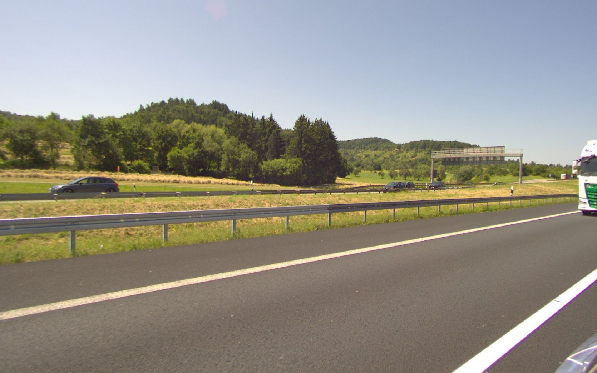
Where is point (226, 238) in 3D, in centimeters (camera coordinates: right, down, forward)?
(-195, 137, 963)

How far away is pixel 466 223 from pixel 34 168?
5449 centimetres

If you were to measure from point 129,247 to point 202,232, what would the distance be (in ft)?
8.79

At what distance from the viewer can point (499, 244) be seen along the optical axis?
353 inches

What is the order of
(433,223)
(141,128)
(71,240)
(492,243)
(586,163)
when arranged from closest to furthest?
1. (71,240)
2. (492,243)
3. (433,223)
4. (586,163)
5. (141,128)

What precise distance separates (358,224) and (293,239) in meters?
4.35

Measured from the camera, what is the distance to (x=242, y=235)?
9976 mm

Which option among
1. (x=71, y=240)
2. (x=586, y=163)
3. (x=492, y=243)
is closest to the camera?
(x=71, y=240)

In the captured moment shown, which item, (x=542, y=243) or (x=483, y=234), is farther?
(x=483, y=234)

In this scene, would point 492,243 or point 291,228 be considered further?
point 291,228

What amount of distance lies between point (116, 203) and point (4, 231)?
559 centimetres

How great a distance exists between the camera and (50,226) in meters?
7.25

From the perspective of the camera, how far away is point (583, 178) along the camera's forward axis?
18.5 meters

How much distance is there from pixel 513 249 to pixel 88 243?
9921 mm

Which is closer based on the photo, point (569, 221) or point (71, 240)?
point (71, 240)

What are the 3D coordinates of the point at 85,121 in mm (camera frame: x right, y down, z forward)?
(-37499, -11077, 61918)

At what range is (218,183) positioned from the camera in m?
63.4

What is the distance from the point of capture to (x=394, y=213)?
1784 cm

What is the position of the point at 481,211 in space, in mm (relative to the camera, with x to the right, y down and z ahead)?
(9824, 1308, 19224)

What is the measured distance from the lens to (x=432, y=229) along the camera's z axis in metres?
11.5

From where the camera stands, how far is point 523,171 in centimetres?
7722

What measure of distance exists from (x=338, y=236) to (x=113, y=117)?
73.3m

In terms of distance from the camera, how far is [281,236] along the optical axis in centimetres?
979
